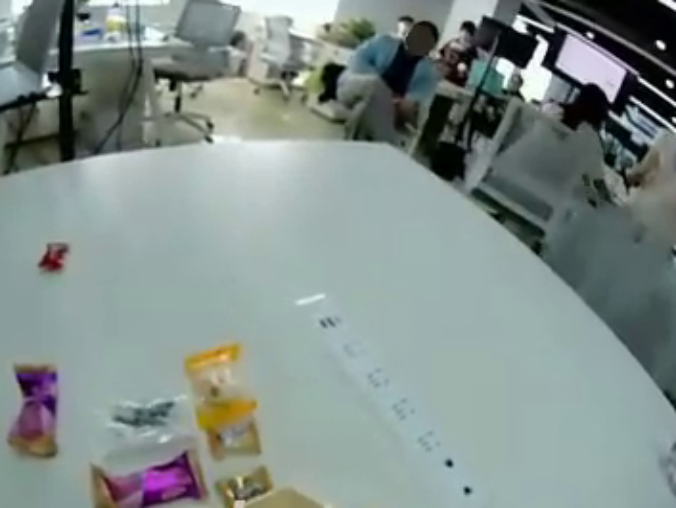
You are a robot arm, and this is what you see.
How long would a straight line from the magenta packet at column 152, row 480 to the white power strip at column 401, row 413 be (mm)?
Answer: 241 mm.
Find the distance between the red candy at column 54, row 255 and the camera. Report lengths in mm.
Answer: 381 mm.
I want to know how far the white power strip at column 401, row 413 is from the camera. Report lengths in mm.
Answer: 374 mm.
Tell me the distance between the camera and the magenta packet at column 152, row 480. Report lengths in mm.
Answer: 233 mm.
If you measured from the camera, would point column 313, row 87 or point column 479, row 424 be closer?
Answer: Point column 479, row 424.
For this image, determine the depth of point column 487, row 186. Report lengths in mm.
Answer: 1905 mm.
